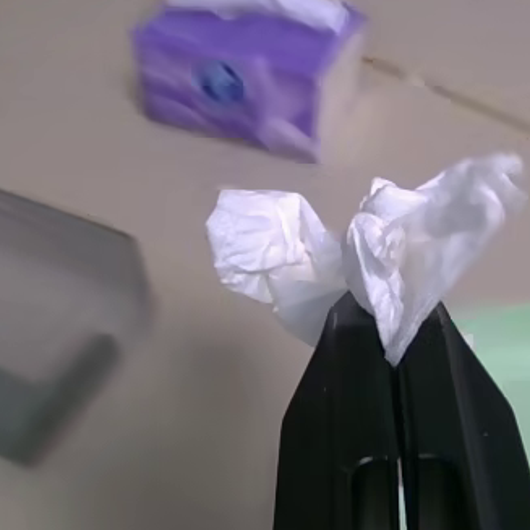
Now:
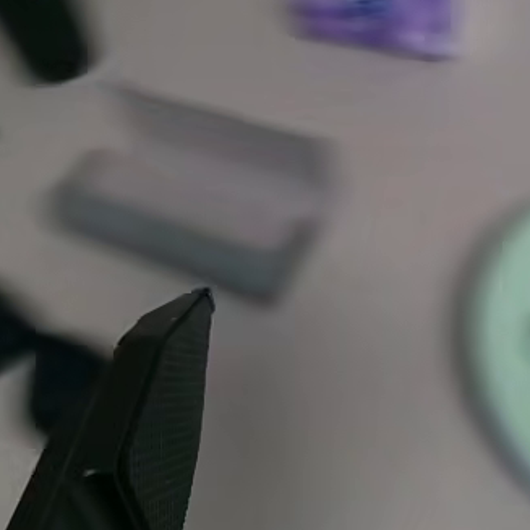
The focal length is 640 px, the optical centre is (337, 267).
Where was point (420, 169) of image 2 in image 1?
hidden
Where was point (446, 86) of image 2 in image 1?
[310, 190]
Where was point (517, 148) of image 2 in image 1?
hidden
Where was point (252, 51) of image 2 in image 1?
[82, 132]
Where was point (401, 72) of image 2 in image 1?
[259, 170]
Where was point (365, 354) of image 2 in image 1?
out of view
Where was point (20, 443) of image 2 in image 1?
out of view
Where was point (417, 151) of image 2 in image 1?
hidden
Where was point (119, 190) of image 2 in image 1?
out of view
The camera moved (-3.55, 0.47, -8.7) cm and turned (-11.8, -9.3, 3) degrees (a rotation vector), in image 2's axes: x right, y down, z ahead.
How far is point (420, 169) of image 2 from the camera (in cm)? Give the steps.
Same point in image 1: hidden, so can't triangulate
Depth ~ 39.3 cm
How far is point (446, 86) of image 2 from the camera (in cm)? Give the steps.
Same point in image 1: (310, 190)
Lens distortion: small
With the camera's turn undone = (310, 190) rotated by (11.8, 9.3, -3) degrees = (408, 49)
Shift in x = 408 - 446 = -38 px
Pixels from centre = 408 - 337 = 71 px
Depth = (focal length * move right - pixels from centre * move ahead) / shift = (640 * (-3.55) - 71 * (-8.7)) / (-38) = (-2272 - (-617.7)) / (-38) = -1654.3 / (-38) = 43.5 cm
